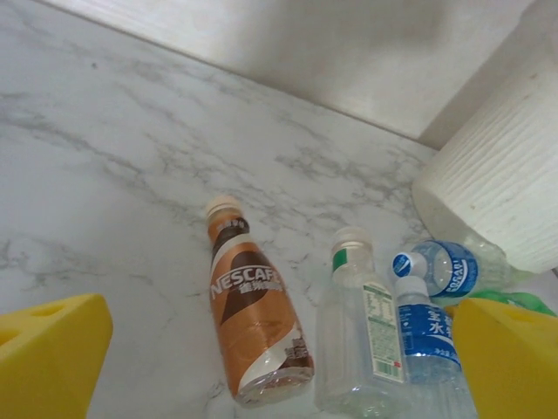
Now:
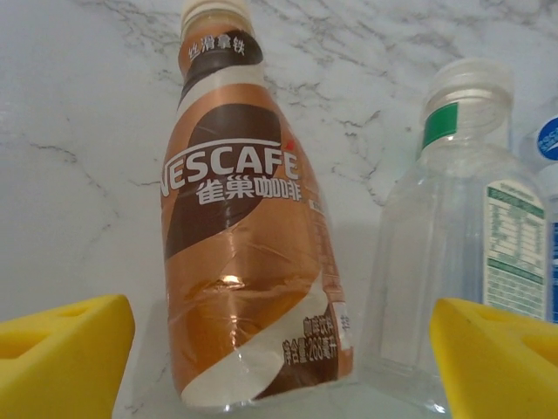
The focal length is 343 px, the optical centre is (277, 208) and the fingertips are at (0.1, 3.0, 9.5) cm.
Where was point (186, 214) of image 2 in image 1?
[234, 298]
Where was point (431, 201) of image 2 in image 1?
[339, 300]
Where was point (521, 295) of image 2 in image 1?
[385, 333]
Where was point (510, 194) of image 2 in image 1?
[374, 288]
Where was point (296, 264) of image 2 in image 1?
[284, 317]
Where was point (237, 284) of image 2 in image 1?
[263, 324]
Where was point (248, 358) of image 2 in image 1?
[272, 353]
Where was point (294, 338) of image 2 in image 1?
[289, 347]
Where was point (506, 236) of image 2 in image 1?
[374, 307]
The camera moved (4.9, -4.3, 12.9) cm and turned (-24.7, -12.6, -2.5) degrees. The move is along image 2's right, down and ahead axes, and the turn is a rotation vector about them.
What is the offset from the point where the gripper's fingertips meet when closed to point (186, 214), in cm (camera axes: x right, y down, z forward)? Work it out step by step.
Match in image 1: (234, 298)
Lens distortion: small
Without the rotation = (234, 298) rotated by (24.7, 12.6, 2.5) degrees = (310, 147)
Disparity in x = 310 − 186 = 124 px
Pixels from centre = 310 − 277 = 33 px
Depth = (focal length × move right − pixels from centre × move ahead) ÷ disparity = (343 × 4.9 − 33 × 12.9) ÷ 124 = (1680.7 − 425.7) ÷ 124 = 1255 ÷ 124 = 10.1 cm
Right of the camera = (x − centre x) × depth ÷ focal length = (186 − 277) × 10.1 ÷ 343 = -2.7 cm
Down from the camera = (y − centre y) × depth ÷ focal length = (214 − 208) × 10.1 ÷ 343 = 0.2 cm
Offset = (right, down, depth) − fingertips = (-2.7, 0.2, 10.1) − (0.1, 3.0, 9.5) = (-2.8, -2.8, 0.6) cm
If I closed now, would that point be between the fingertips? no
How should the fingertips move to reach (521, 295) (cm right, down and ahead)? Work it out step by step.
Match in image 1: (385, 333)
Lens distortion: small
Without the rotation = (385, 333) rotated by (24.7, 12.6, 2.5) degrees = (463, 190)
Disparity in y = 190 − 295 = -105 px
Pixels from centre = 190 − 208 = -18 px
Depth = (focal length × move down − pixels from centre × move ahead) ÷ disparity = (343 × (-4.3) − (-18) × 12.9) ÷ (-105) = (-1474.9 − (-232.2)) ÷ (-105) = -1242.7 ÷ (-105) = 11.8 cm
Right of the camera ≈ 8.5 cm
Down from the camera ≈ 3.1 cm
Offset = (right, down, depth) − fingertips = (8.5, 3.1, 11.8) − (0.1, 3.0, 9.5) = (8.4, 0.1, 2.3) cm
If I closed now, would that point be between the fingertips? no
